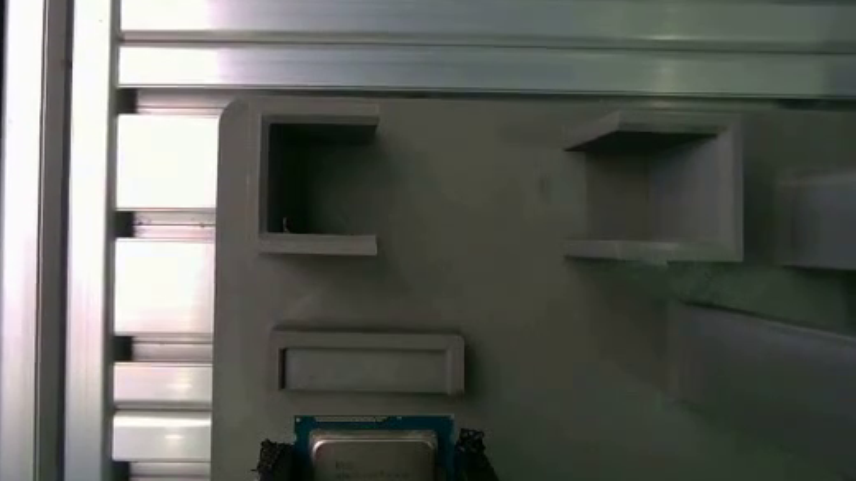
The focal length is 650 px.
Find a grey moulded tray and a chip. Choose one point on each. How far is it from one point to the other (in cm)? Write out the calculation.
Grey moulded tray: pixel (662, 170), depth: about 19.3 cm
Chip: pixel (377, 468), depth: about 14.7 cm
Difference across the image: about 11.2 cm
Depth difference = 19.3 - 14.7 = 4.6 cm
Total distance = sqrt(difference across the image^2 + depth difference^2) = sqrt(11.2^2 + 4.6^2) = 12.1 cm
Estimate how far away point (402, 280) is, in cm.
20.3
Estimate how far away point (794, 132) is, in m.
0.21
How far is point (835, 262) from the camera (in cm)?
18.3
